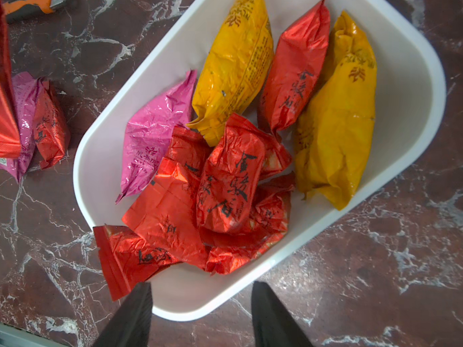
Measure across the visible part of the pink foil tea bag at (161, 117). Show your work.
Physical size ≈ 10.2 cm
Endpoints: (121, 179), (192, 70)
Size in pixels = √((192 − 121)² + (179 − 70)²) = 130 px
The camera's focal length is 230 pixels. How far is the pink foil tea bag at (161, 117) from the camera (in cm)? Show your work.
Depth = focal length × physical size / size in pixels = 230 × 10.2 / 130 = 18.0 cm
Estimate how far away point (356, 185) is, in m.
0.128
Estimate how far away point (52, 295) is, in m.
0.291
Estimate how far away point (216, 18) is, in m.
0.172
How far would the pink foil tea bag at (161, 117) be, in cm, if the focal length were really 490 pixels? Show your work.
Depth = focal length × physical size / size in pixels = 490 × 10.2 / 130 = 38.4 cm
